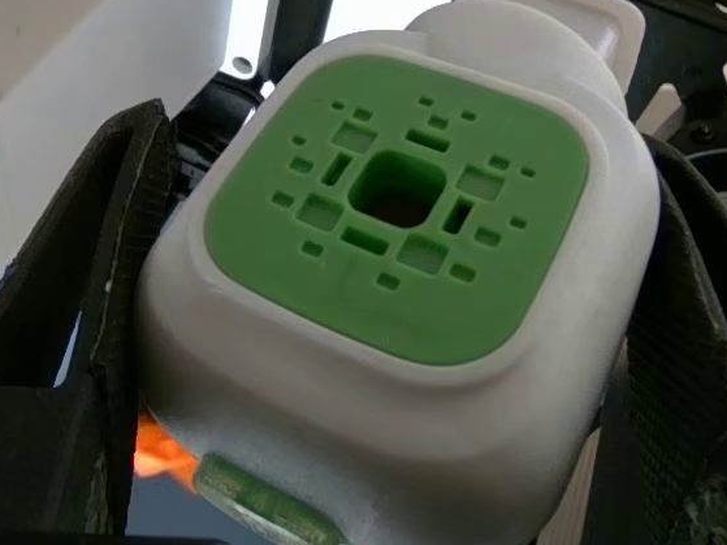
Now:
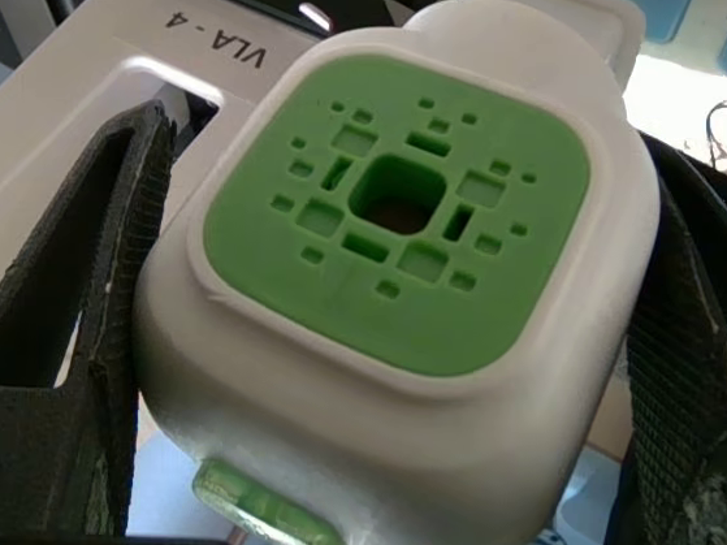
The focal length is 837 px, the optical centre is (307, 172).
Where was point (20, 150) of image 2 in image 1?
out of view
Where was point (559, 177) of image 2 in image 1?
moved
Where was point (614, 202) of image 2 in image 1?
moved
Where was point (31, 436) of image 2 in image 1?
on the gripper
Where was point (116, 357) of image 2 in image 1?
on the gripper
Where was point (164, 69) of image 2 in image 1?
out of view
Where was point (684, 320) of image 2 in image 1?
on the gripper
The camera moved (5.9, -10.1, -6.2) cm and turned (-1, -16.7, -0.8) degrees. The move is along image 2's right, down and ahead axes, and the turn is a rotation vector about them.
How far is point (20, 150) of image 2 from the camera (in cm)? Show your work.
In image 1: out of view, so can't triangulate
Depth by eye ≈ 40.4 cm
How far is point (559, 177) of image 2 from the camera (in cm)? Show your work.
In image 1: it moved, so can't triangulate
Depth by eye ≈ 9.5 cm
